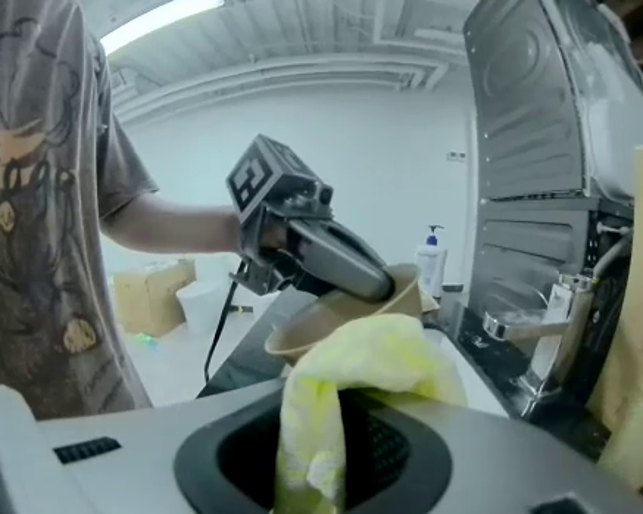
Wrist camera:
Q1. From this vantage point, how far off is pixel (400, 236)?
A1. 2.24 metres

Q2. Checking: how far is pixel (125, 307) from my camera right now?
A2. 1.91 metres

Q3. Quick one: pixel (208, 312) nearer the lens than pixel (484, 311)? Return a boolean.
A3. false

